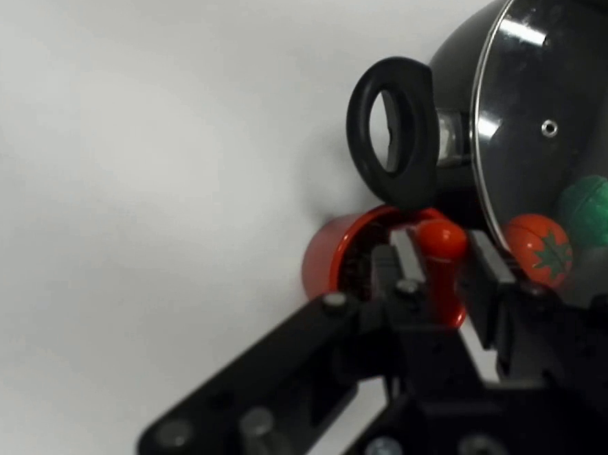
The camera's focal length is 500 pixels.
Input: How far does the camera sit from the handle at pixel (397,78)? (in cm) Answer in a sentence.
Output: The handle at pixel (397,78) is at a depth of 25.9 centimetres.
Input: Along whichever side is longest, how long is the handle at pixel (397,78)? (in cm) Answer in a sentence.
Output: The span of the handle at pixel (397,78) along its longest direction is 7.6 centimetres.
